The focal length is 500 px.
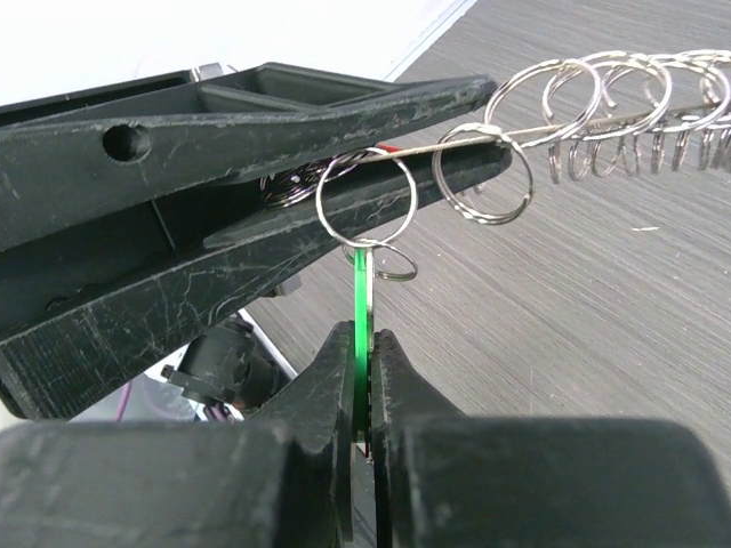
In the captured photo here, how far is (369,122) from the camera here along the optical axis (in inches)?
4.20

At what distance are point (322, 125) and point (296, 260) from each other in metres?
0.03

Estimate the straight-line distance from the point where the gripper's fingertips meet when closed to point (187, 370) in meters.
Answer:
0.36

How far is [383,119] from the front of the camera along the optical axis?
0.11 m

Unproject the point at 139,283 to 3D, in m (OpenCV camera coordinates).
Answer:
(-0.049, 0.002, 0.109)

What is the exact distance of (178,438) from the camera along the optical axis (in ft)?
0.11

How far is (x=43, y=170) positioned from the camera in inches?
3.81

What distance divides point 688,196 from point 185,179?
1.816 ft

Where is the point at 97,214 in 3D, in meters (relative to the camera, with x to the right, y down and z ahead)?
(-0.055, -0.012, 0.103)

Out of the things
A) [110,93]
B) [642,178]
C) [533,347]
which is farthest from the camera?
[642,178]

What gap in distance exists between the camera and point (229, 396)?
482 millimetres

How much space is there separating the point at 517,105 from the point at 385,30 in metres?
0.28

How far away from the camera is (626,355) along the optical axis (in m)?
0.46

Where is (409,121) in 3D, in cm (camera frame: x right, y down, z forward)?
(1.0, -3.3, 10.7)

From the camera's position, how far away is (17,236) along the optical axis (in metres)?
0.10

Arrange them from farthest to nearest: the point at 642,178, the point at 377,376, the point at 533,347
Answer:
the point at 642,178, the point at 533,347, the point at 377,376

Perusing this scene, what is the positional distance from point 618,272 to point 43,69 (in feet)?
2.15

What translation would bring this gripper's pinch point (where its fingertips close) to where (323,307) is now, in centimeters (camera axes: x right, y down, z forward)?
(-5.2, 2.2, 46.9)

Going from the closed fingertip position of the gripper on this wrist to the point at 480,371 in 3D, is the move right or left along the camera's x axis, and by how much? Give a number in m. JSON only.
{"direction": "right", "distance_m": 0.119}

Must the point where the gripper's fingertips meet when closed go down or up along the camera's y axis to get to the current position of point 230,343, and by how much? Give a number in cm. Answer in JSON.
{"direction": "down", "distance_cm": 4.8}

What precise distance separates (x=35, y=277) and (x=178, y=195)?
0.04 m

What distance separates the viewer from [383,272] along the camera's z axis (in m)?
0.60

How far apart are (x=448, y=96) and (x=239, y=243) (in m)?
0.06

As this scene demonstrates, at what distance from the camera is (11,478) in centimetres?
3.2

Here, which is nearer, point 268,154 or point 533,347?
point 268,154

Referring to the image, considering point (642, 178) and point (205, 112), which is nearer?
point (205, 112)

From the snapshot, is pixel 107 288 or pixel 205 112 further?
pixel 205 112
